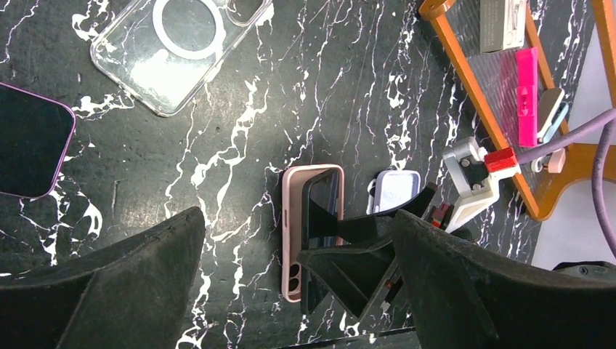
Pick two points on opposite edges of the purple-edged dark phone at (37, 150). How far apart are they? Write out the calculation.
True span ≈ 7.1 cm
Opposite edges: (37, 96), (37, 197)
Apparent span = 197 − 96 = 101 px
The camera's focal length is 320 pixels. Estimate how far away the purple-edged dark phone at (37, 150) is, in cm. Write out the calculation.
Depth = focal length × true span / apparent span = 320 × 7.1 / 101 = 22.5 cm
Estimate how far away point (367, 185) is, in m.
0.39
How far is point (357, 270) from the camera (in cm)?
25.8
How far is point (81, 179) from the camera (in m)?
0.24
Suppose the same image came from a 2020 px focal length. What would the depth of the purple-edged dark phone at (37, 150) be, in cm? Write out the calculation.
Depth = focal length × true span / apparent span = 2020 × 7.1 / 101 = 142.0 cm
